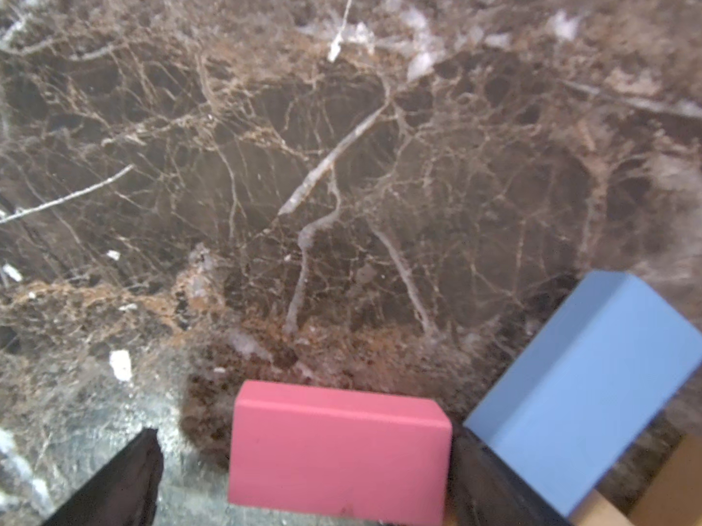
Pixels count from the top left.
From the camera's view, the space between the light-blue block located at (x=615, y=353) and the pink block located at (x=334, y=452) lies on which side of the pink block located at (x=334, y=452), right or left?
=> right
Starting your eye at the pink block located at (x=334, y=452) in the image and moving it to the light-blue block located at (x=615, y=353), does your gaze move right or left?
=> right
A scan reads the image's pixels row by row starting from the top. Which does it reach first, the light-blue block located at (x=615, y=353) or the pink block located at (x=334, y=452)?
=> the light-blue block
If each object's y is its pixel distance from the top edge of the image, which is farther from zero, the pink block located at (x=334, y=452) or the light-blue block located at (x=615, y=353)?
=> the pink block
